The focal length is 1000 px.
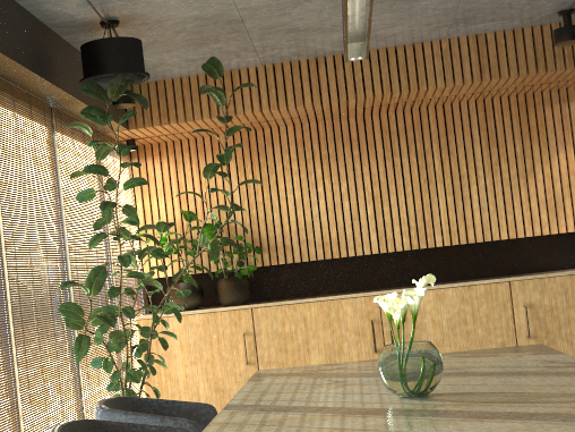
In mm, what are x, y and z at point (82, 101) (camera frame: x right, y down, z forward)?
(-1627, -909, 7877)

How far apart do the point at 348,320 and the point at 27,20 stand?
4.57 metres

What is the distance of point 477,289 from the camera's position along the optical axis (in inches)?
385

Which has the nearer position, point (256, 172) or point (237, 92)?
point (237, 92)

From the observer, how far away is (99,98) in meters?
7.03

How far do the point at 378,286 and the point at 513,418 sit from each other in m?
6.86

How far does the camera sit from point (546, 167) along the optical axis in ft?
34.1

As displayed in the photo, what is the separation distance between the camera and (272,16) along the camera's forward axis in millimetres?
7735

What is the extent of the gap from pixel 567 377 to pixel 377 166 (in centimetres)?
603

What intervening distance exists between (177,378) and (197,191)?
201cm

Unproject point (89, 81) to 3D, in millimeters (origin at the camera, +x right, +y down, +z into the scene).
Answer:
(-1405, -961, 7087)

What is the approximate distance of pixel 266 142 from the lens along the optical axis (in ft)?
34.7

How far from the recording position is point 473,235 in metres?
10.4

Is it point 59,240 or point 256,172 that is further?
point 256,172

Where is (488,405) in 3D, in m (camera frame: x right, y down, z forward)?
(0.81, 0.77, 4.16)

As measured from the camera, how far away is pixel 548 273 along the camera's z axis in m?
9.73

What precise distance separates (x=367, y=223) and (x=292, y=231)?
80 centimetres

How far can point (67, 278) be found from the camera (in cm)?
771

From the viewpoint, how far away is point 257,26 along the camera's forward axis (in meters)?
7.98

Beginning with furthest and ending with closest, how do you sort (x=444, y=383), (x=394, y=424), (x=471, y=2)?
(x=471, y=2), (x=444, y=383), (x=394, y=424)

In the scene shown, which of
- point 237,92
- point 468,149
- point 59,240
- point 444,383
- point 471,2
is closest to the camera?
point 444,383

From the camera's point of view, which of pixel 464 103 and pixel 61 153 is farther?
pixel 464 103

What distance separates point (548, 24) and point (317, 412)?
234 inches
